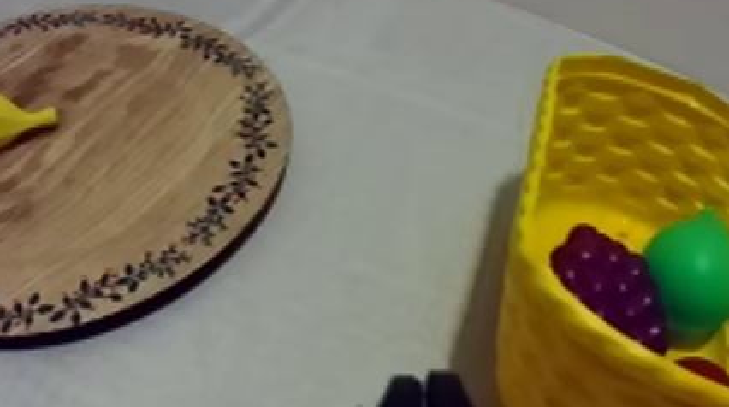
Query: From the camera, how far is the surface at 317,257?
A) 68.0 centimeters
B) 34.7 centimeters
Result: B
Query: What distance separates the surface at 630,142 from the camera?
A) 37.5 centimeters
B) 126.0 centimeters
C) 56.2 centimeters
D) 84.2 centimeters
Result: A
Query: The surface at 656,194 — depth?
A) 66.5 centimeters
B) 38.9 centimeters
C) 22.7 centimeters
D) 113.7 centimeters
Result: B
Query: Estimate how far from the lens the surface at 238,60 is.
A) 44.7 centimeters
B) 14.1 centimeters
C) 25.1 centimeters
D) 79.6 centimeters
Result: A
Query: Say whether the surface at 356,257 sits closer to the lens than the surface at 539,77 does.
A) No
B) Yes
Result: B
